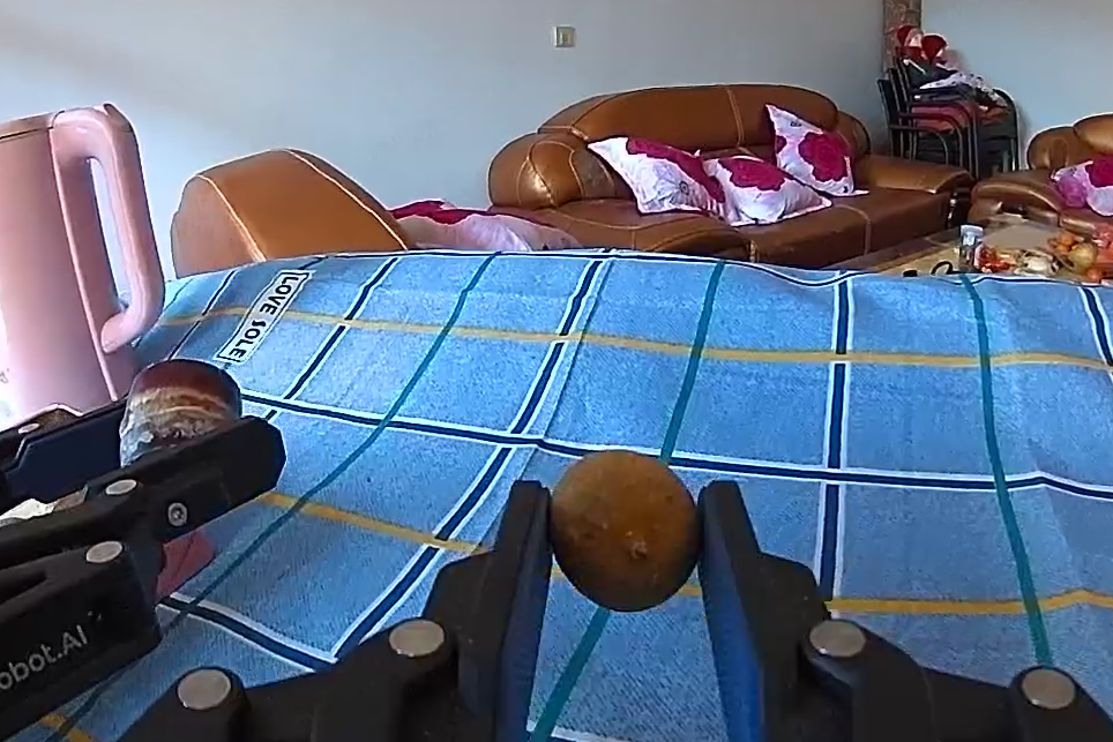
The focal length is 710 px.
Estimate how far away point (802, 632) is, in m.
0.079
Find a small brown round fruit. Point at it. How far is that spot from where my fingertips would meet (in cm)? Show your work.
Where the fingertips would meet: pixel (623, 514), depth ≈ 12.9 cm
Small brown round fruit: pixel (625, 545), depth ≈ 10.9 cm
Forward = object depth - fingertip depth = 10.9 - 12.9 = -2.0 cm
Right of the fingertips ≈ 0.0 cm
Down from the fingertips ≈ -0.1 cm
Straight-line distance = √(forward² + right² + down²) = √((-2.0)² + 0.0² + (-0.1)²) = 2.0 cm
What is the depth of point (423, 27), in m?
2.403
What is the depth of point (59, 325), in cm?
37.7
